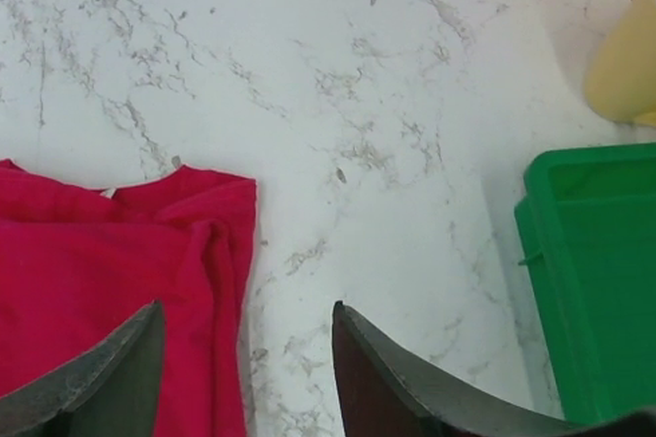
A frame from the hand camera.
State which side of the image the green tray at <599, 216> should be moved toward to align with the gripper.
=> Left
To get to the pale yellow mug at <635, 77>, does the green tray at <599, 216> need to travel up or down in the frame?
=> Up
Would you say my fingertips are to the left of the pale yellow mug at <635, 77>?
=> Yes
